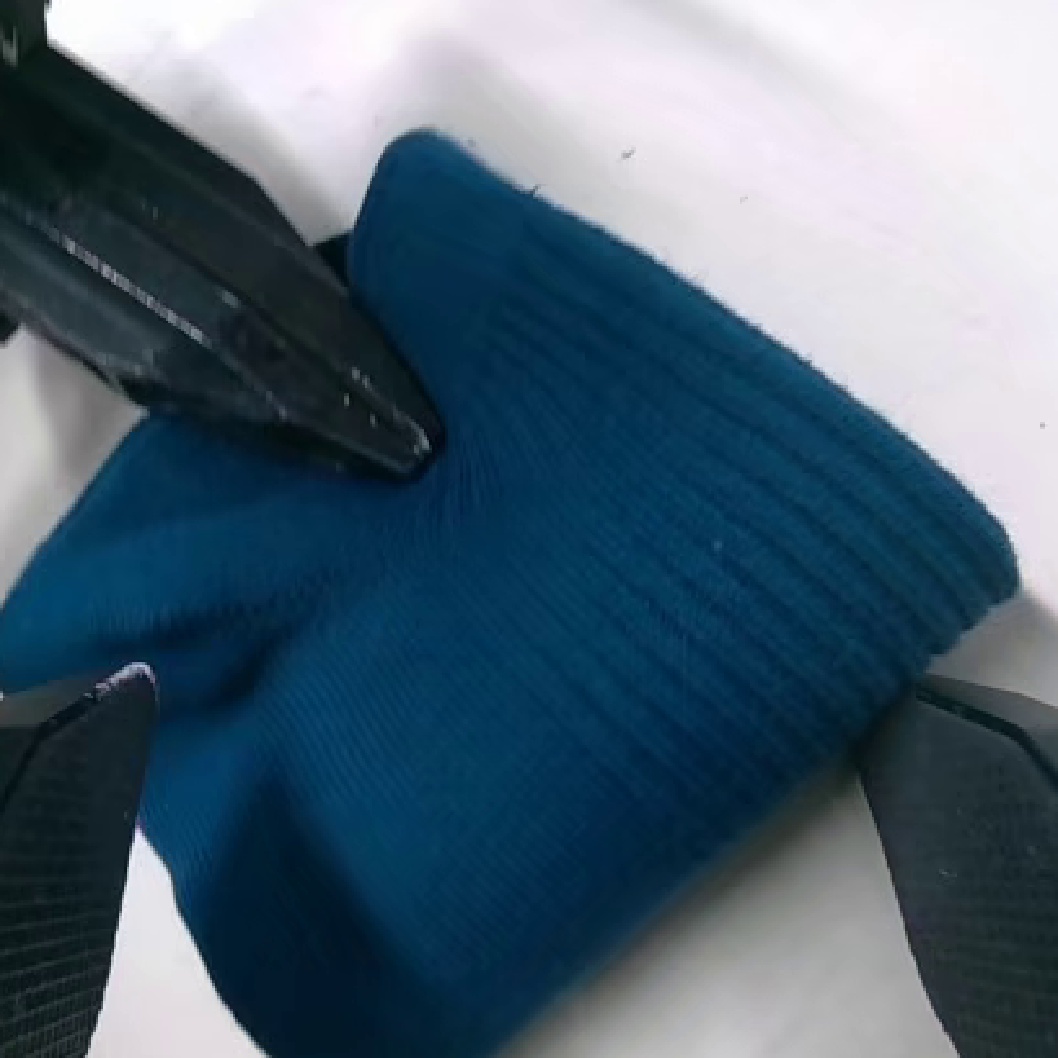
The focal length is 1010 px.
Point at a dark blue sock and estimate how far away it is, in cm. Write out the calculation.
Pixel: (479, 702)
Edges: (176, 894), (747, 323)
Span in pixels = sqrt((747 - 176)^2 + (894 - 323)^2) = 808 px
Physical span: about 9.0 cm
Distance from the camera = focal length * physical span / span in pixels = 1010 * 9.0 / 808 = 11.2 cm
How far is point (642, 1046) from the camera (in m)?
0.105
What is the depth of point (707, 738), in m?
0.090
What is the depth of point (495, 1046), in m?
0.105
